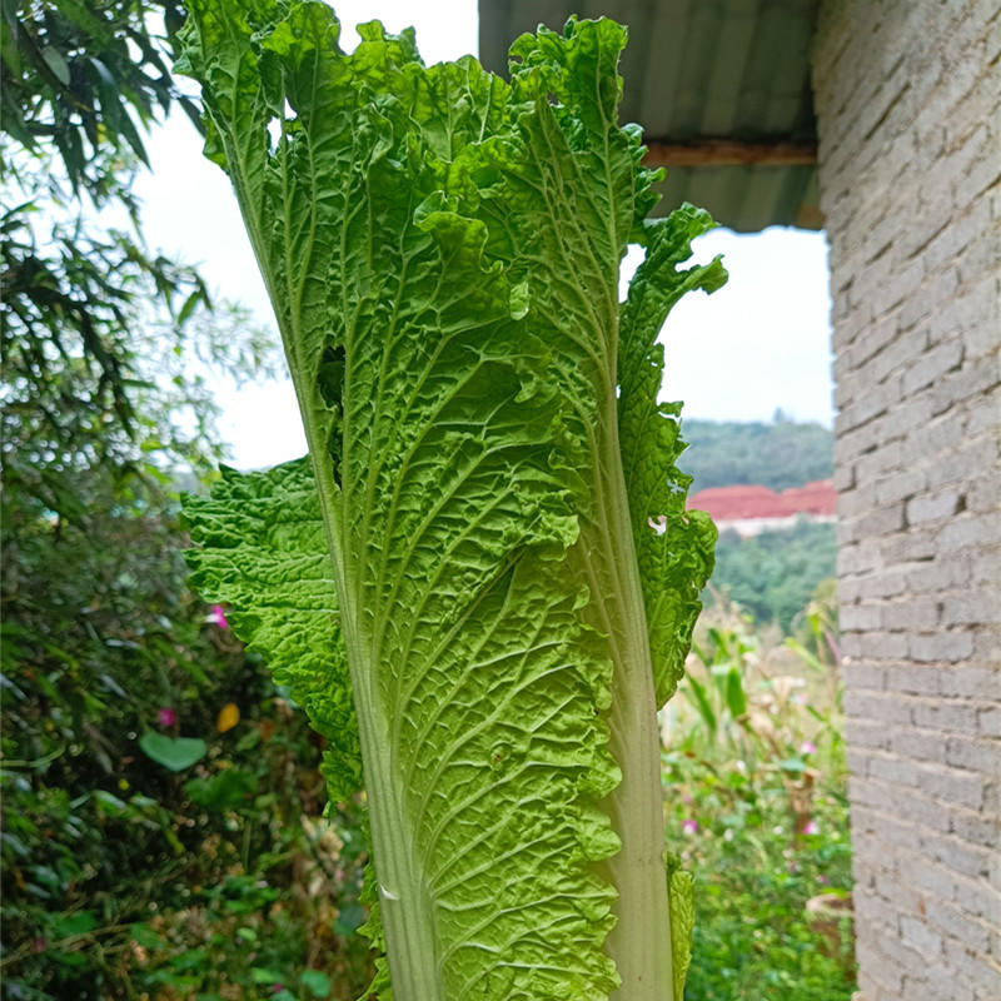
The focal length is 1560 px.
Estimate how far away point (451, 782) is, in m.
2.746
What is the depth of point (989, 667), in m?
4.160
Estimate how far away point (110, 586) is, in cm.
463.3
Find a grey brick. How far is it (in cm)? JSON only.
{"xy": [954, 786], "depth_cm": 436.3}
